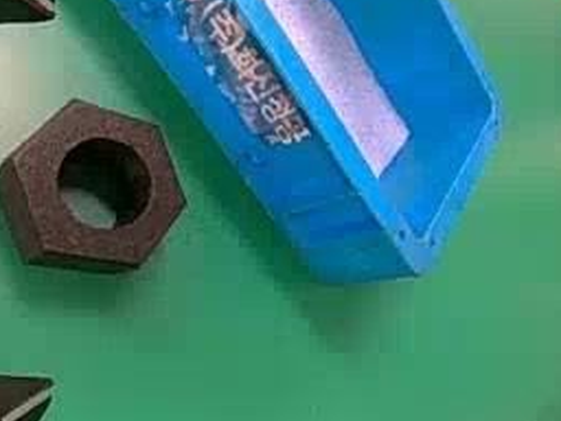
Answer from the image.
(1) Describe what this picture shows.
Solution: A dark hexagonal nut lies on a green surface beside a blue plastic bin with lettering on its side, with dark gripper tips at the left edge.
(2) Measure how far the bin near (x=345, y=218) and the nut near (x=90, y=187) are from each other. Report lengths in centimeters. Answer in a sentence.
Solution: I get 17.2 centimetres.
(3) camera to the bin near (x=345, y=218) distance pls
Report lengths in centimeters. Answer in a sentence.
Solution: I'd estimate 33.9 centimetres.
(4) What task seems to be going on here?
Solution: Picking up a hex nut, perhaps to put it in the bin
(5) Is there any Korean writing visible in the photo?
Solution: Yes, there is.
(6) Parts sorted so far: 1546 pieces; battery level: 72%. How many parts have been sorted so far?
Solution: 1546 pieces
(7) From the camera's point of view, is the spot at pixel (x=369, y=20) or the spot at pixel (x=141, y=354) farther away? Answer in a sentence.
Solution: The spot at pixel (x=369, y=20) is the more distant one.
